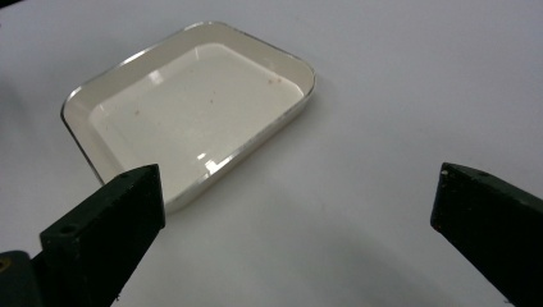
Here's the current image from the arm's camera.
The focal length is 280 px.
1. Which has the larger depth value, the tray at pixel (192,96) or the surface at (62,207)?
the tray at pixel (192,96)
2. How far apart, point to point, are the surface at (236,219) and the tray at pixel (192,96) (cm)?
About 11.1cm, straight-line.
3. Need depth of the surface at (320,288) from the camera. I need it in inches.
Roughly 4.9in from the viewpoint.
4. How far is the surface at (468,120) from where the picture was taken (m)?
Looks like 0.168m.
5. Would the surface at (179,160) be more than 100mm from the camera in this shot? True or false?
True.
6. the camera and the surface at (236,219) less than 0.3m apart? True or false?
True.
